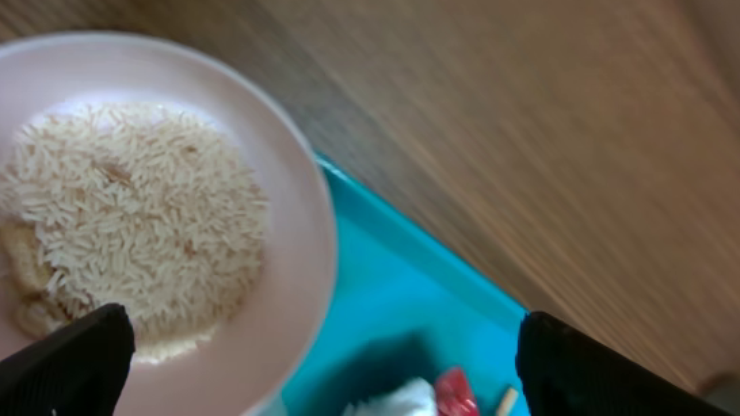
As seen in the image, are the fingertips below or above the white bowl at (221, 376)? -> above
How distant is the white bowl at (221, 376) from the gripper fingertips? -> approximately 7.2 centimeters
